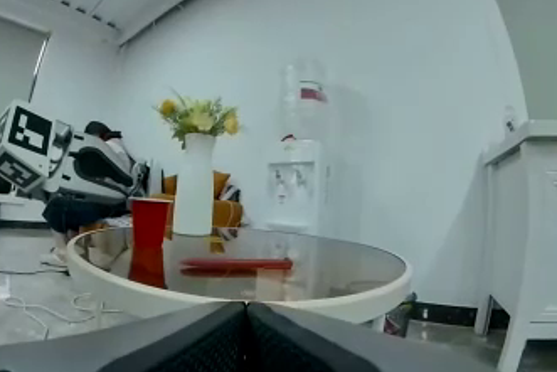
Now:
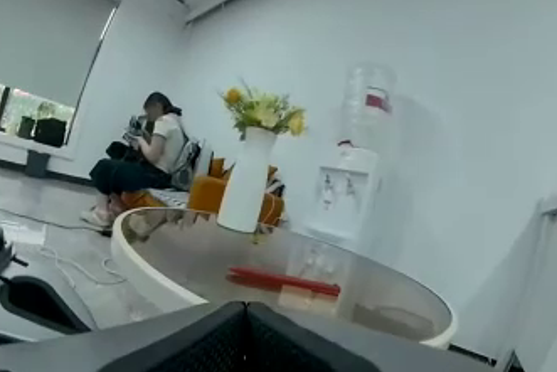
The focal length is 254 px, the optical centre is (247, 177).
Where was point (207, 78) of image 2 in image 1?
[143, 97]
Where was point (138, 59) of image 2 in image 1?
[74, 89]
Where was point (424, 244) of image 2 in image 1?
[381, 218]
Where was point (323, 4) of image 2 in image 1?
[249, 10]
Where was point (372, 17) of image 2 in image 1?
[297, 16]
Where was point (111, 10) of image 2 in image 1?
[42, 43]
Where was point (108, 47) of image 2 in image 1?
[43, 82]
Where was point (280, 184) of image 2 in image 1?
[235, 189]
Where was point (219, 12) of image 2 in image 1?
[150, 32]
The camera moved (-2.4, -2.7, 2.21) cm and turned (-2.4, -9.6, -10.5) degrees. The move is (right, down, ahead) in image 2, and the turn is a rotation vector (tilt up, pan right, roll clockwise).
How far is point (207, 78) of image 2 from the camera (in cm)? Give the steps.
Same point in image 1: (143, 97)
Lens distortion: too large to triangulate
Depth ≈ 278.2 cm
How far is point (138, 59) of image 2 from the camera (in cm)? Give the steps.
Same point in image 1: (74, 89)
Lens distortion: too large to triangulate
Depth ≈ 321.3 cm
